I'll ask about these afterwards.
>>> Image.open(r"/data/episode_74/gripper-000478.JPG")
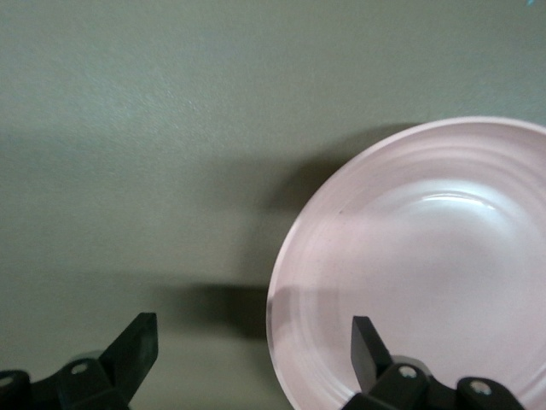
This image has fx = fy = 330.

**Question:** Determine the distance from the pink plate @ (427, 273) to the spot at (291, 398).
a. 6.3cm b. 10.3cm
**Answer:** b.

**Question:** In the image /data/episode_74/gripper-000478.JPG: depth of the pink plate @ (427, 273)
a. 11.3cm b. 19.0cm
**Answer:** b.

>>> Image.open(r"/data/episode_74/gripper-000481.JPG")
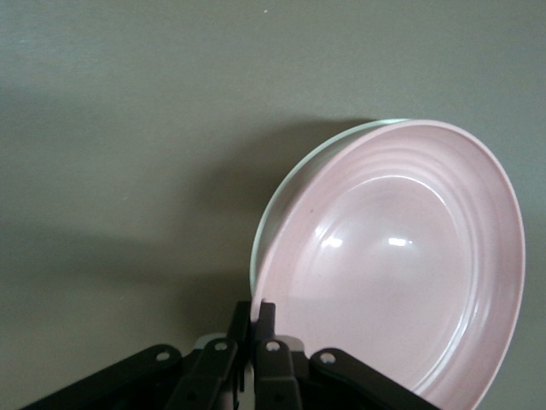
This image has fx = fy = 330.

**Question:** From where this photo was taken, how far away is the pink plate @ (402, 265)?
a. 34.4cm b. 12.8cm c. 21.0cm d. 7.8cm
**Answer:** c.

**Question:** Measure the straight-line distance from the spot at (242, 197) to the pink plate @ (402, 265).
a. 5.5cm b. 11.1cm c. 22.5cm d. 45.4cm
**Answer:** b.

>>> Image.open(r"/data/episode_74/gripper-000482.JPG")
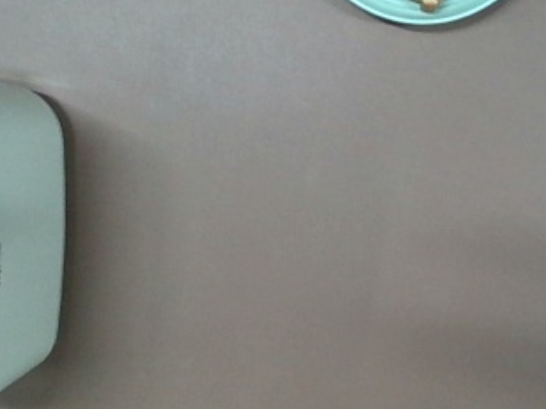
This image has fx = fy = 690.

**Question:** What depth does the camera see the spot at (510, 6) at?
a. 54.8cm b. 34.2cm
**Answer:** a.

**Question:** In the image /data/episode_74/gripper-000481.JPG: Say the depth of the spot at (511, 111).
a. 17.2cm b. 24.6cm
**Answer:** b.

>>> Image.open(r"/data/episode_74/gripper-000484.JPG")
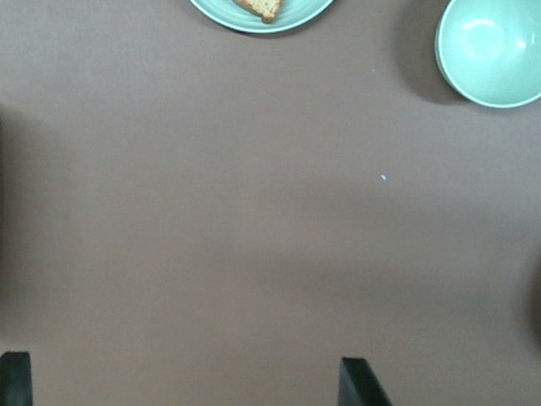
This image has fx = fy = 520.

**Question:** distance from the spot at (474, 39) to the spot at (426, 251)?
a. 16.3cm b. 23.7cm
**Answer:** b.

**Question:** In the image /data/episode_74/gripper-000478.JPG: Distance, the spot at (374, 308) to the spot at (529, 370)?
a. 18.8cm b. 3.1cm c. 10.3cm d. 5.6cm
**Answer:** c.

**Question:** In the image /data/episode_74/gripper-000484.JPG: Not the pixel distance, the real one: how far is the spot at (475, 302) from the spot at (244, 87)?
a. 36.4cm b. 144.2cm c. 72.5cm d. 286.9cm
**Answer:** a.

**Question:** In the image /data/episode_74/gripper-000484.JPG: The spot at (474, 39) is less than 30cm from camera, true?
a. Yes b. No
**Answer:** b.

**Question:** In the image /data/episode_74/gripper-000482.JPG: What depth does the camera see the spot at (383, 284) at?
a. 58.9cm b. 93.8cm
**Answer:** a.

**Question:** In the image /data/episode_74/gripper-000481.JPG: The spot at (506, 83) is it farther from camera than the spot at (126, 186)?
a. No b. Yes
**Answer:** b.

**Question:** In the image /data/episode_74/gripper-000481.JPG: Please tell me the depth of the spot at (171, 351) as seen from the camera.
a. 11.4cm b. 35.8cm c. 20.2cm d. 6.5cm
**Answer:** a.

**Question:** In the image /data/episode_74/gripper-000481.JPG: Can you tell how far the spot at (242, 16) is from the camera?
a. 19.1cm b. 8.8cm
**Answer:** a.

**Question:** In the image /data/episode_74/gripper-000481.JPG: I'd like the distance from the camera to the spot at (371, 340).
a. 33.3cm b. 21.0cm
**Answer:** b.

